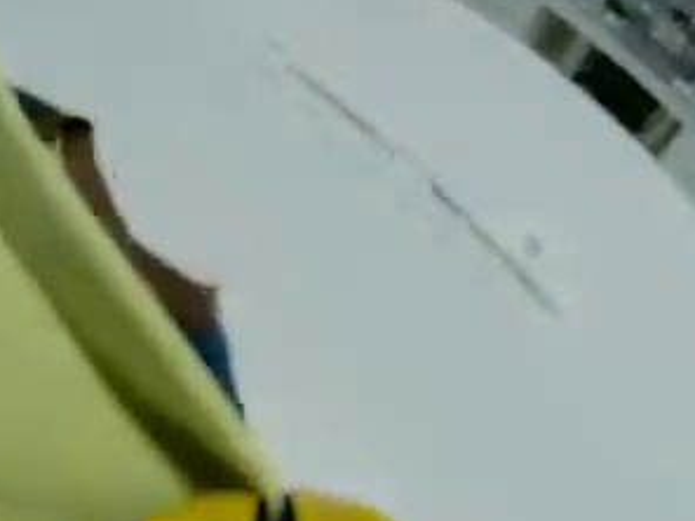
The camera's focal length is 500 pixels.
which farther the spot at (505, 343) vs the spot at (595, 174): The spot at (595, 174).
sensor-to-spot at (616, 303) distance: 33.7 cm.
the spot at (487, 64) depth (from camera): 58.2 cm.
